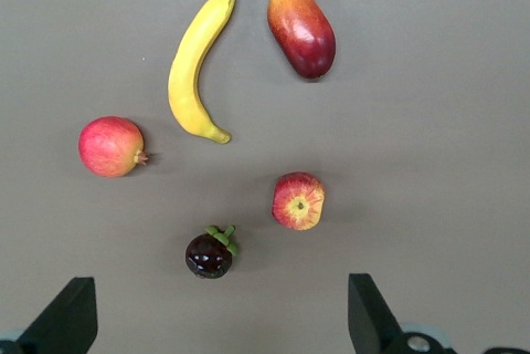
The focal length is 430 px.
Which side of the banana is the lookalike red fruit at (300, 29) on, left or right?
(A) right
(B) left
(A)
Which side of the banana needs a block so the lookalike red fruit at (300, 29) can't slide sideways into it, left or right, from the camera's view?
(A) right
(B) left
(A)
If pixel rows were numbered from the bottom of the photo upward, which of the banana or the apple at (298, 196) would sit on a higher-numbered row?
(A) the apple
(B) the banana
(B)
Sliding a ruler held flat across the picture from its top edge downward, which of the lookalike red fruit at (300, 29) or the banana does the ruler reach first?
(A) the banana
(B) the lookalike red fruit
(B)
